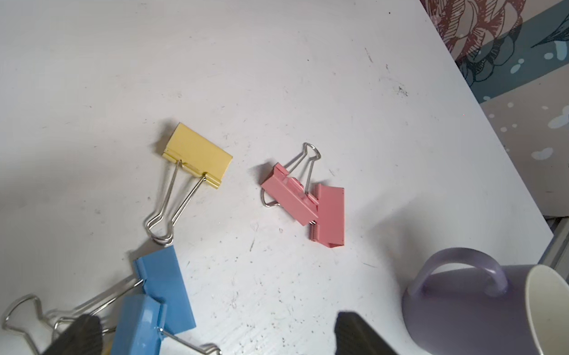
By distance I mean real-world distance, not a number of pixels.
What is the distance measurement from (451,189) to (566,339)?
0.635 ft

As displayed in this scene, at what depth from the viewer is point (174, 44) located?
261 mm

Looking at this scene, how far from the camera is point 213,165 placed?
23.7cm

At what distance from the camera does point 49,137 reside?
18.2 centimetres

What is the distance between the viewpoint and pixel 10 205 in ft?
0.528

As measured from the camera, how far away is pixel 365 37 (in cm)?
44.8

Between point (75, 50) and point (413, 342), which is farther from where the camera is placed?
point (413, 342)

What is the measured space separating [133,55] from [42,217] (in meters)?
0.140

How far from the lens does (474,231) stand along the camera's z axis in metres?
0.457

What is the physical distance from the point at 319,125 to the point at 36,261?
278 mm

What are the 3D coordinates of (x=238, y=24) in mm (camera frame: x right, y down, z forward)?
(-50, -155, 315)

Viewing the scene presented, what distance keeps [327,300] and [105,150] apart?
0.724 ft

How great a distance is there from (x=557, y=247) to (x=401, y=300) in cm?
37.2

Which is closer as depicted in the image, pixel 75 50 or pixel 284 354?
pixel 75 50

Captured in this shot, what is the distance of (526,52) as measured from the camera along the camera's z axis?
589mm

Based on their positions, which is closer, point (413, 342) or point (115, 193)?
point (115, 193)

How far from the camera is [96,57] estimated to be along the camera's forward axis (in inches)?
8.44

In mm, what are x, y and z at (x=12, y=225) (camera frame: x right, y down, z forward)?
(-166, 29, 160)

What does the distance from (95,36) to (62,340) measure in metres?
0.229

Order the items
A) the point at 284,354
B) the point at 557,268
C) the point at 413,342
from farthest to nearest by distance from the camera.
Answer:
the point at 557,268 → the point at 413,342 → the point at 284,354

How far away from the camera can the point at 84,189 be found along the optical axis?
189 mm

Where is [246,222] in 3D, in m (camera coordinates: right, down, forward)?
(-0.034, 0.035, 0.261)

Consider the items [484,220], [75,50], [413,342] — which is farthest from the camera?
[484,220]
